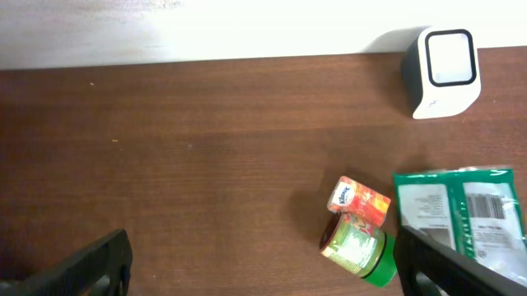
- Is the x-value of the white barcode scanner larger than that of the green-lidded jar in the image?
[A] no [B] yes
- [B]
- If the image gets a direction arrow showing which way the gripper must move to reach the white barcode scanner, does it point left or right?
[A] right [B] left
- [A]
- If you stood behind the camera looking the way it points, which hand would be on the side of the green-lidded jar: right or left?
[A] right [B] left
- [A]
